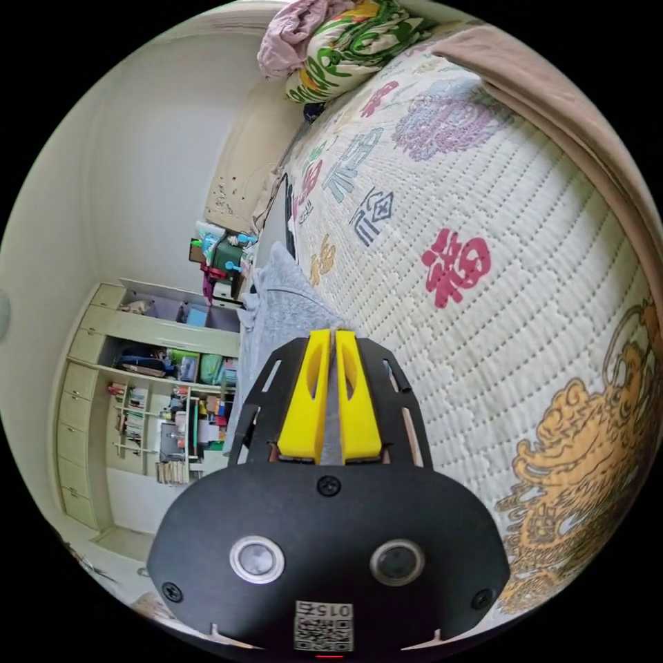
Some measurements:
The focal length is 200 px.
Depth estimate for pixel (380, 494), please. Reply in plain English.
Relative to the camera, pixel (380, 494) sits at a depth of 4.2 cm.
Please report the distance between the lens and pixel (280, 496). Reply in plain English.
By my estimate, pixel (280, 496) is 4.1 cm from the camera.
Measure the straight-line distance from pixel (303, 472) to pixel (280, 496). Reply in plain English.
In the real scene, pixel (303, 472) and pixel (280, 496) are separated by 1.0 cm, point to point.
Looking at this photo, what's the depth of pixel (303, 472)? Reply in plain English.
From the lens, pixel (303, 472) is about 4.8 cm away.
